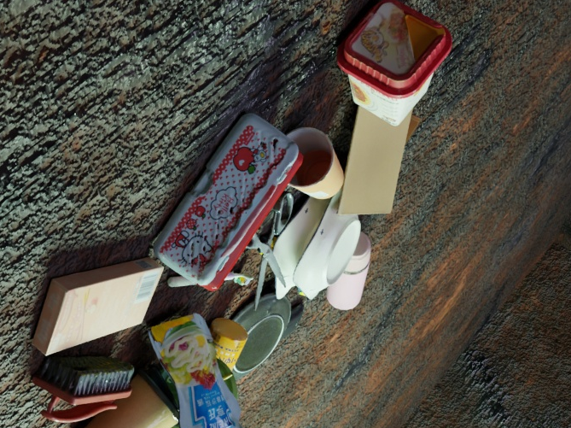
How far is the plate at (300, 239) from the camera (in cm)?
120.0
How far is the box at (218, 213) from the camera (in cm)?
92.0
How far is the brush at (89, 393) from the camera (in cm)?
91.5
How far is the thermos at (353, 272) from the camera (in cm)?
137.6
